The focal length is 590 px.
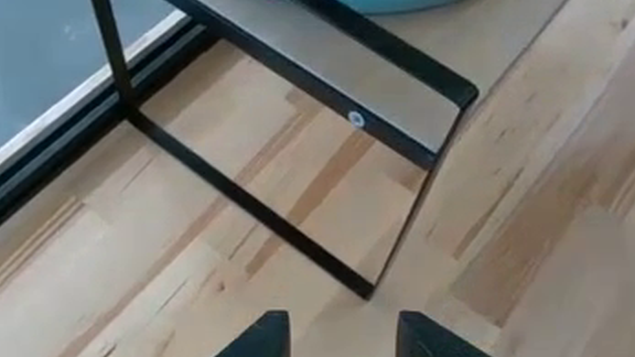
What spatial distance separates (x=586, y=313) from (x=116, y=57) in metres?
0.323

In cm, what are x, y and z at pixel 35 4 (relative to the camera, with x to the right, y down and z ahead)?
(-76.8, -47.1, 163.0)

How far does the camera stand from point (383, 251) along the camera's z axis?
1.210 feet

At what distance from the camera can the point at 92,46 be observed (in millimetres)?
1566

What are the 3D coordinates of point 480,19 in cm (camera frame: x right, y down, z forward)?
(7.0, -6.8, 26.7)

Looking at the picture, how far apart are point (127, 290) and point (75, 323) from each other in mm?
34

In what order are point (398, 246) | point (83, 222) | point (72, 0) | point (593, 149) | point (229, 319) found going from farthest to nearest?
point (72, 0), point (593, 149), point (83, 222), point (229, 319), point (398, 246)

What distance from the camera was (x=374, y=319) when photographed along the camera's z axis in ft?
1.133

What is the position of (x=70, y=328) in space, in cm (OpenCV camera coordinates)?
(-14.1, 8.5, 32.5)

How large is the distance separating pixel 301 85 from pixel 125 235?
17.2 cm

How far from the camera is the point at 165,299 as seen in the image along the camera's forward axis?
34.0 centimetres

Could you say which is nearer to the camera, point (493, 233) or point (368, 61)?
point (368, 61)

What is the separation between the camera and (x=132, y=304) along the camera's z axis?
33.6cm

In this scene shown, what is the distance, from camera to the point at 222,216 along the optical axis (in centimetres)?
37.2

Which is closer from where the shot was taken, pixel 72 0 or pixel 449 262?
pixel 449 262

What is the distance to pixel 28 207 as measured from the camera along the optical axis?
1.190 ft

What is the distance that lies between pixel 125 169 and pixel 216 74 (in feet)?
0.325

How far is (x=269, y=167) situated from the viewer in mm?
395

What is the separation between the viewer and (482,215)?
389mm

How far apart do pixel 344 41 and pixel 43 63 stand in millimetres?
1482

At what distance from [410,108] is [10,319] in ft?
0.830

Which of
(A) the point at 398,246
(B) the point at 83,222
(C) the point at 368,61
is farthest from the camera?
(B) the point at 83,222

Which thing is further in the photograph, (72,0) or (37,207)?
(72,0)
